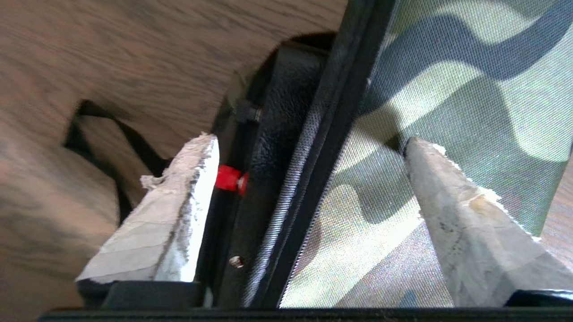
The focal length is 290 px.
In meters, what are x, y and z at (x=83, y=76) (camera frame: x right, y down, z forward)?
(-0.232, -0.097, 0.322)

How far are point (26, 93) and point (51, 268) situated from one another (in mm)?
221

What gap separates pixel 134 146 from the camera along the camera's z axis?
1.082 feet

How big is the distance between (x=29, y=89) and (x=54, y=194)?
126mm

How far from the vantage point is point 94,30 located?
31.2 cm

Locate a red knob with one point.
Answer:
(228, 178)

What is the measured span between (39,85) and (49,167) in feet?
0.32

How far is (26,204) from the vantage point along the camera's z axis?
1.171 feet

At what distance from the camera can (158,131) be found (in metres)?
0.33

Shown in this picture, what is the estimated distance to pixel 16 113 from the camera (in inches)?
13.22

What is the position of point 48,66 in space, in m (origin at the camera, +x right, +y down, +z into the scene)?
(-0.272, -0.108, 0.323)

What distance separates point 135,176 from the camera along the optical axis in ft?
1.11

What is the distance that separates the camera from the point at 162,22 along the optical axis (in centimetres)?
30.5

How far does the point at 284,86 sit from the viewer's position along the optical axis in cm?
14.1

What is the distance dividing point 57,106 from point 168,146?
0.14 m
